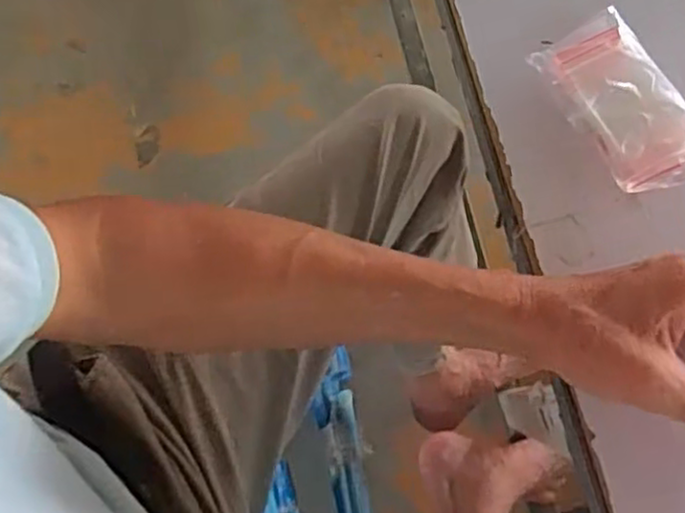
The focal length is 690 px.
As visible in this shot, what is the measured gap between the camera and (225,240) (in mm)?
364

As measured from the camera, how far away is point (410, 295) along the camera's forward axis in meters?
0.356

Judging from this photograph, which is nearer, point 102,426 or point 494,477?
point 102,426

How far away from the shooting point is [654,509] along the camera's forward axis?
372 mm

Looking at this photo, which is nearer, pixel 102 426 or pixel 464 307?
pixel 464 307

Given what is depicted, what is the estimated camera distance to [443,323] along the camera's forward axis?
14.13 inches

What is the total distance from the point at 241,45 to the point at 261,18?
0.225 feet

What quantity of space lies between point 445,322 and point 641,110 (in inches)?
6.94

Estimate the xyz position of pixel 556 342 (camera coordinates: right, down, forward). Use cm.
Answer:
(10.3, 3.9, 33.4)

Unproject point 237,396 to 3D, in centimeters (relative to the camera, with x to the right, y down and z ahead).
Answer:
(-7.2, 9.5, 54.9)

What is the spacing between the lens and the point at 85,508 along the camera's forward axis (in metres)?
0.391

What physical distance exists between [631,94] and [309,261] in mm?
215

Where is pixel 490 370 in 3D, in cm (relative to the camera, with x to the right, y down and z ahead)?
(19.7, 14.1, 93.2)

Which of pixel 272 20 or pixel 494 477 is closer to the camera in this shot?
pixel 494 477

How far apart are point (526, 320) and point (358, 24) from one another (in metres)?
1.026

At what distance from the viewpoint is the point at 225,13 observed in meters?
1.390

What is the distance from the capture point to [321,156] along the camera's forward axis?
61.4 cm

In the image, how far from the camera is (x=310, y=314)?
14.67 inches

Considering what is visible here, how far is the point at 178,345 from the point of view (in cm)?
39.3

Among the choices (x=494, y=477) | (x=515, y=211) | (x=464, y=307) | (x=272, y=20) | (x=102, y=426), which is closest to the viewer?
(x=464, y=307)

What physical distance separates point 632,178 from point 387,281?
157mm

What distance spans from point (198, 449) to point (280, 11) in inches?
39.43

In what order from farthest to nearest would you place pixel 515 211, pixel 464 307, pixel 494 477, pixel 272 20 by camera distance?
1. pixel 272 20
2. pixel 494 477
3. pixel 515 211
4. pixel 464 307
